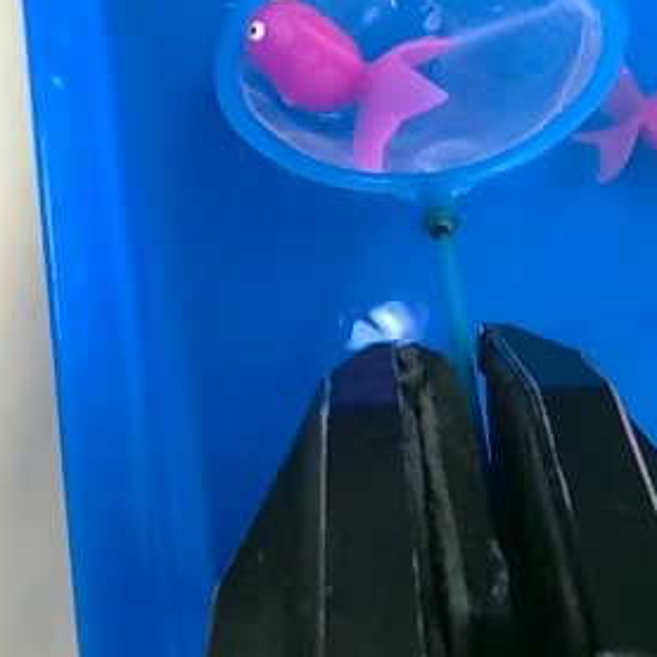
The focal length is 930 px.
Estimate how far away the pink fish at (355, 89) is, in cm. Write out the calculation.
True span ~ 3.3 cm
Edge pixels: (255, 62), (431, 110)
Span in pixels = sqrt((431 - 255)**2 + (110 - 62)**2) = 182 px
Depth = focal length * true span / span in pixels = 930 * 3.3 / 182 = 16.9 cm
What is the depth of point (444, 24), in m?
0.177
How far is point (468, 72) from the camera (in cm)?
17.3
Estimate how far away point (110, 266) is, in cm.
12.3
